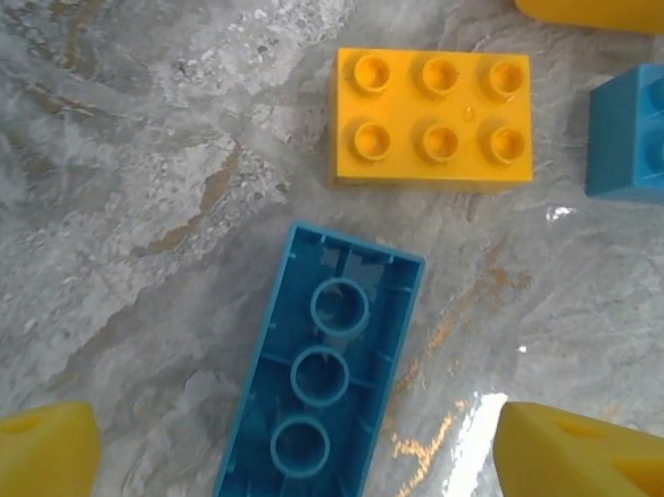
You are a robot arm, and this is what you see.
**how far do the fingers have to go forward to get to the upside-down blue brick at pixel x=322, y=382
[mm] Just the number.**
25

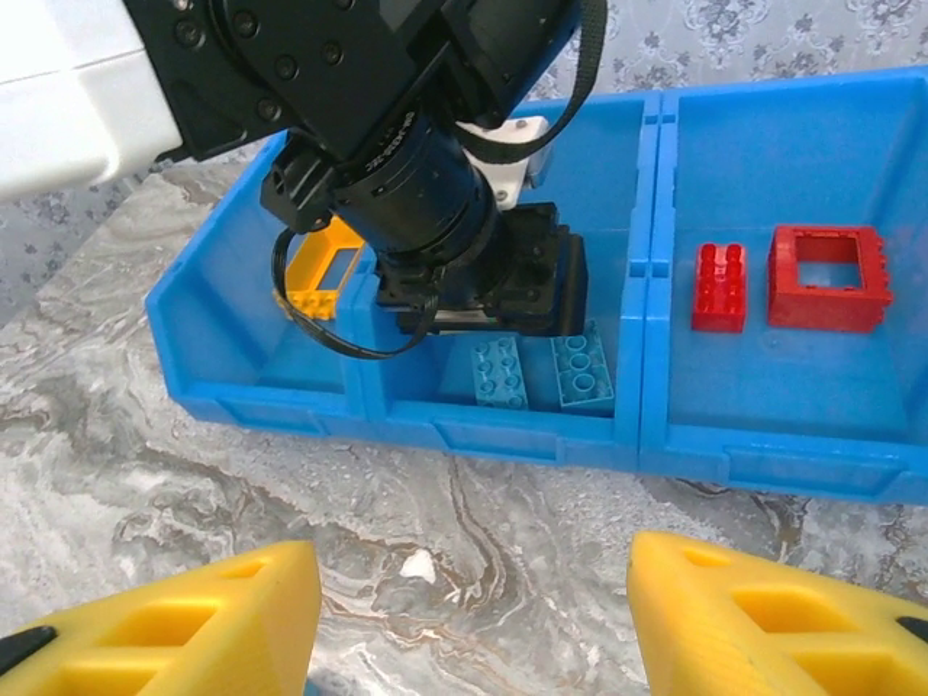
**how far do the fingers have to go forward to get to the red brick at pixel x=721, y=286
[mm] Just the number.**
283

